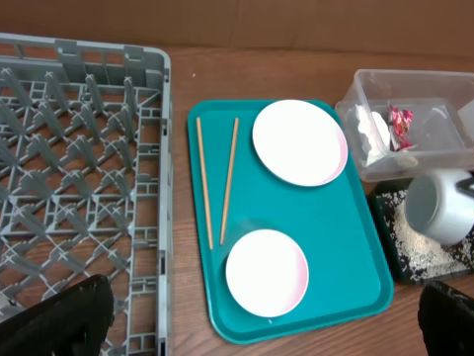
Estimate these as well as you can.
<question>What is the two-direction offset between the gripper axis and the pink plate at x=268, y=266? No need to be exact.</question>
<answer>right: 1 millimetre, down: 255 millimetres</answer>
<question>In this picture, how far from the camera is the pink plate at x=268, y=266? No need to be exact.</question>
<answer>477 millimetres</answer>
